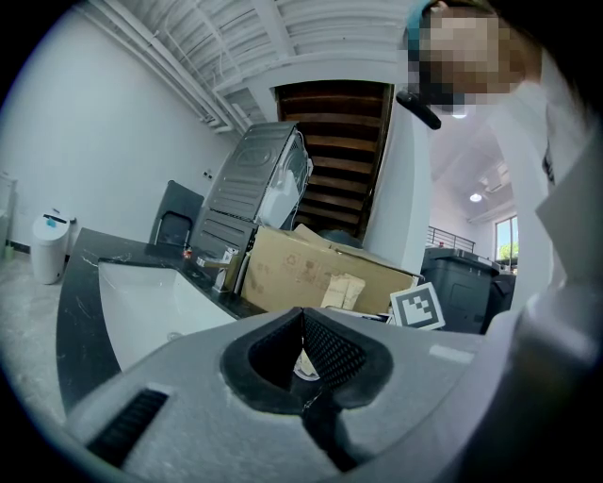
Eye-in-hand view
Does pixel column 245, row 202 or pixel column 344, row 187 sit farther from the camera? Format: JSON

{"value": "pixel column 344, row 187"}

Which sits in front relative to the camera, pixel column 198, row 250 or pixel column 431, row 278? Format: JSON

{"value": "pixel column 431, row 278"}

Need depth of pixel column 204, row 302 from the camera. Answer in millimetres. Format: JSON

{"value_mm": 387}

